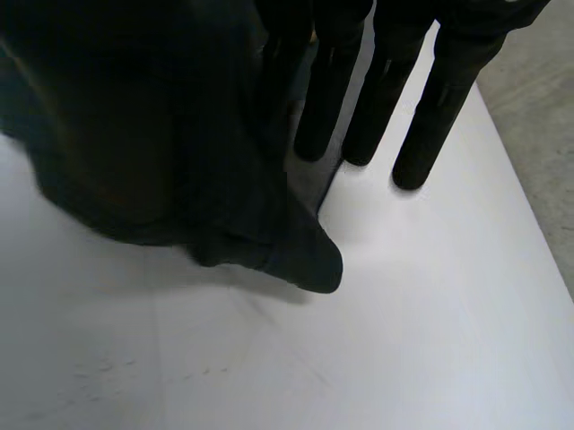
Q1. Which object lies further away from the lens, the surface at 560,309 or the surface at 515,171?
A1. the surface at 515,171

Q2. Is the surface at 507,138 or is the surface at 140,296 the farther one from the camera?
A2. the surface at 507,138

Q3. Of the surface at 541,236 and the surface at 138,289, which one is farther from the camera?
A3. the surface at 541,236

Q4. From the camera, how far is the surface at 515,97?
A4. 520 millimetres

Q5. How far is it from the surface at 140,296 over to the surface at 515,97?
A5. 592 millimetres

